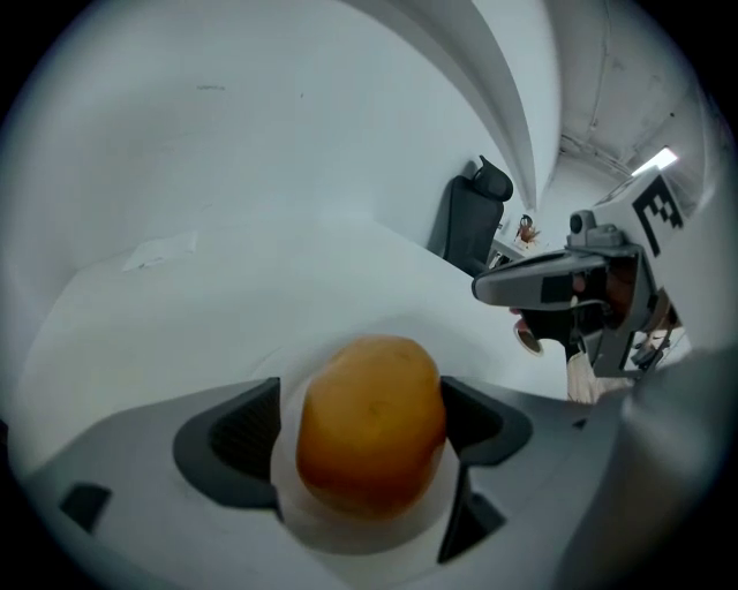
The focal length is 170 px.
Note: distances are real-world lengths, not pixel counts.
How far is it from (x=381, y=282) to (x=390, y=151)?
1.431ft

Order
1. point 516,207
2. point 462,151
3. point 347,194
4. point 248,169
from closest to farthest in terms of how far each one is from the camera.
point 248,169, point 347,194, point 462,151, point 516,207

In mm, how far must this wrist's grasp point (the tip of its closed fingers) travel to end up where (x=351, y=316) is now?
87

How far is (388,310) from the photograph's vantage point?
0.685ft

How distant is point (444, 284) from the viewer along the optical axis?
0.297 metres

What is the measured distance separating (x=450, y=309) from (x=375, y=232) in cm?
29.1

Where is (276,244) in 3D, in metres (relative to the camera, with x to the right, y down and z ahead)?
(-0.157, -0.085, 0.268)

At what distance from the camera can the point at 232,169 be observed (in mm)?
241

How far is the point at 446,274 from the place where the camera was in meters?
0.330

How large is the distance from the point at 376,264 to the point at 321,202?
25.5 cm

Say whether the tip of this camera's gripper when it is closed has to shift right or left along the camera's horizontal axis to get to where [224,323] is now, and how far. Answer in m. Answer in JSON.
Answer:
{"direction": "left", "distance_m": 0.146}

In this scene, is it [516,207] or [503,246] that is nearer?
[503,246]

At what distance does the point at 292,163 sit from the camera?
0.305 meters

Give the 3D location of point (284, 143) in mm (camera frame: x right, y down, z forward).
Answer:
(-174, -312, 268)

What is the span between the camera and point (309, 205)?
0.393 metres

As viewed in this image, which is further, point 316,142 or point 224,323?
point 316,142

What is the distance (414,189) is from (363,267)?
1.605 feet

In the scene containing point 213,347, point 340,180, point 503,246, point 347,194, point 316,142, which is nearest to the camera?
point 213,347

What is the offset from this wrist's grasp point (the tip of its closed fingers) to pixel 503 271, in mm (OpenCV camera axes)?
(120, -76, 31)

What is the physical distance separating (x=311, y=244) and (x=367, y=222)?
0.795 ft

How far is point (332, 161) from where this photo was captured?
35.5 centimetres

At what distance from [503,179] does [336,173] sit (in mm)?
932

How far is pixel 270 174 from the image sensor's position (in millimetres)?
294

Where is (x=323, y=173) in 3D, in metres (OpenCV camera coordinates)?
(-0.109, -0.293, 0.362)

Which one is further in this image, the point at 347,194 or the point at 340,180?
the point at 347,194

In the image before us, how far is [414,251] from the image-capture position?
0.390 meters
